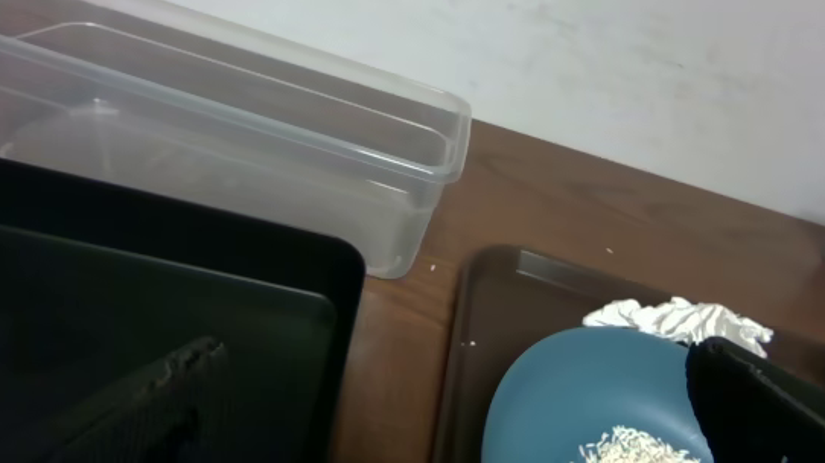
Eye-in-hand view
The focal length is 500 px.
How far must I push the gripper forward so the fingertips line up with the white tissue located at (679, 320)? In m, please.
0.207
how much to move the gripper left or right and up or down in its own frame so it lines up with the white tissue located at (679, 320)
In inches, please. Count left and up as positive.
-6.3, -6.6
